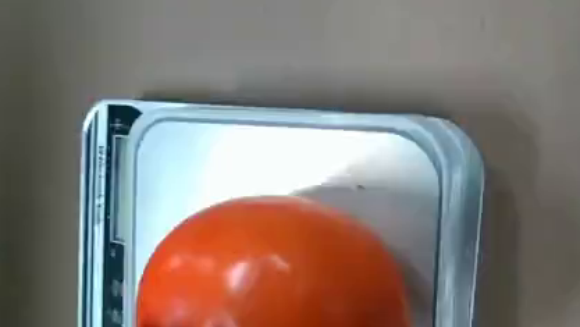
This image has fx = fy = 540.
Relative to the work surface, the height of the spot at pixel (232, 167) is 38mm.
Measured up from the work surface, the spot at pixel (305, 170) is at 37mm.
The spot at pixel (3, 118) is 0mm above the work surface.
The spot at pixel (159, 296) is 101mm above the work surface.
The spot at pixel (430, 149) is 36mm above the work surface.
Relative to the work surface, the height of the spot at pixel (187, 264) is 98mm.
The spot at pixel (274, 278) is 93mm above the work surface.
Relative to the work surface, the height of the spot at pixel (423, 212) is 35mm.
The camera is 209mm above the work surface.
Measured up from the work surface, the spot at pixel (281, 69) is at 0mm.
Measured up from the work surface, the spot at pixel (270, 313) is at 96mm.
